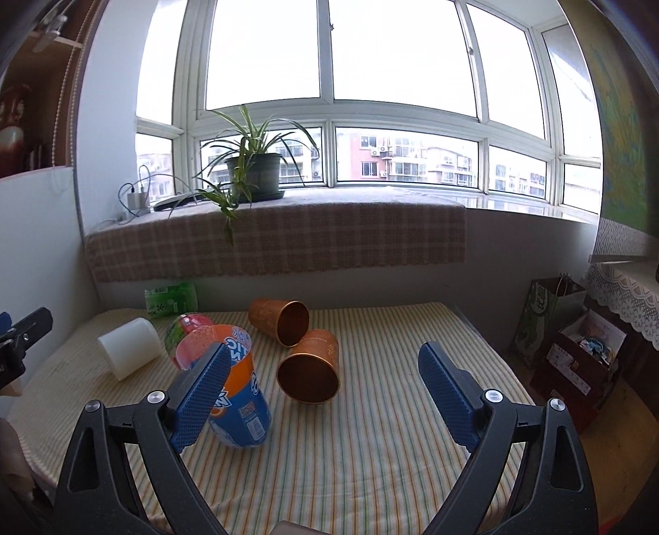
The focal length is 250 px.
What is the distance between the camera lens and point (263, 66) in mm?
920

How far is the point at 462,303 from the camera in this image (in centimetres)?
54.8

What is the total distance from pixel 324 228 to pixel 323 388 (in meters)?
0.29

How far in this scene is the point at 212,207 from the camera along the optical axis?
513mm

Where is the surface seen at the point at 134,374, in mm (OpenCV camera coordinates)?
(-294, 160, 274)

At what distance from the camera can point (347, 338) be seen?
15.35 inches

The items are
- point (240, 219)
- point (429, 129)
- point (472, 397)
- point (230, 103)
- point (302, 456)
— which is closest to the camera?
point (472, 397)

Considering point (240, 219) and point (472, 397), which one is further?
point (240, 219)

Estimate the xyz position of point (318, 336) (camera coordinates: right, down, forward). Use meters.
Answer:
(-0.013, 0.085, 0.302)

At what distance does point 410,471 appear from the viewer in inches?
6.76

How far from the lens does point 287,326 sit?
39.2cm

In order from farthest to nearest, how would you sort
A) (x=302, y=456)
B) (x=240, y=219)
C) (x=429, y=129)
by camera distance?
(x=429, y=129) → (x=240, y=219) → (x=302, y=456)

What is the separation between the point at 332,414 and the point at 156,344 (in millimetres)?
276

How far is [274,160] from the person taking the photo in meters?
0.57

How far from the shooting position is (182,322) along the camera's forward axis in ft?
0.92

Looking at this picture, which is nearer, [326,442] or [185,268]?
[326,442]

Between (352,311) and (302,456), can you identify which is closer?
(302,456)

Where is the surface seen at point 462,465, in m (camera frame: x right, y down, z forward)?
(0.132, 0.192, 0.166)

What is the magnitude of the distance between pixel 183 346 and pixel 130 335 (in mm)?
197

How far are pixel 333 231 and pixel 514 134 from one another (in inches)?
57.71

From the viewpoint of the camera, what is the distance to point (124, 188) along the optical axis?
56.5cm

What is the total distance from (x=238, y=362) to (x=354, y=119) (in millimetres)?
1177

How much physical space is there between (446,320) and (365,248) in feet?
0.67
